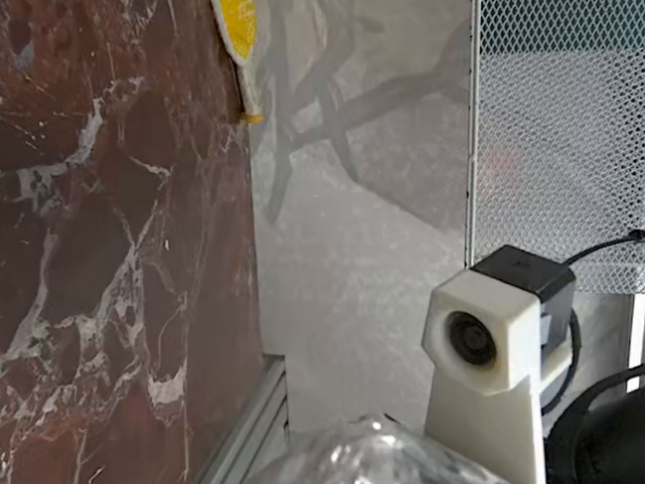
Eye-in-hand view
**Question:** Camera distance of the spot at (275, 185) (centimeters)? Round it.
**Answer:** That's 71 cm.

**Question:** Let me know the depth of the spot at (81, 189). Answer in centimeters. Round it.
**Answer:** Looks like 35 cm.

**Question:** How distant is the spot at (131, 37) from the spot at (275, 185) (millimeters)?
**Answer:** It's about 323 mm.

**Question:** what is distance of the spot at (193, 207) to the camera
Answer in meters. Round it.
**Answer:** It's about 0.50 m away.

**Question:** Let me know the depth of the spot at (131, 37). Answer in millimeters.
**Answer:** Close to 404 mm.

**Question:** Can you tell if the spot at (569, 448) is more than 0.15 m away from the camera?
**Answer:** yes

